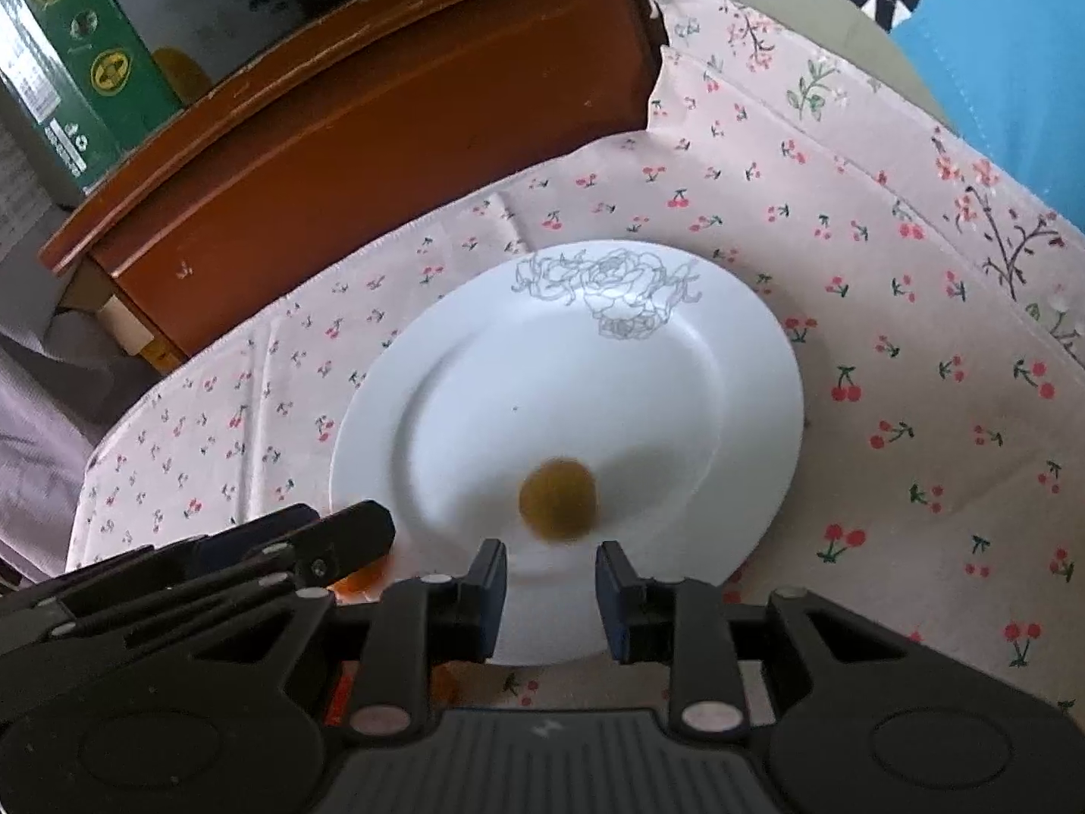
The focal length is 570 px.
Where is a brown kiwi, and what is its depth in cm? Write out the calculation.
Location: (559, 505)
Edges: (557, 458), (557, 541)
Apparent size = 541 - 458 = 83 px
Physical size ~ 3.1 cm
Distance = focal length * physical size / apparent size = 570 * 3.1 / 83 = 21.3 cm
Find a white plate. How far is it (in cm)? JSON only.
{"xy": [635, 361], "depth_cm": 23.6}
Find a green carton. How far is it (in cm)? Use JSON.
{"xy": [117, 101], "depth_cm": 23.0}
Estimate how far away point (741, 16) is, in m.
0.21
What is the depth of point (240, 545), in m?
0.18
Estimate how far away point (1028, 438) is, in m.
0.15
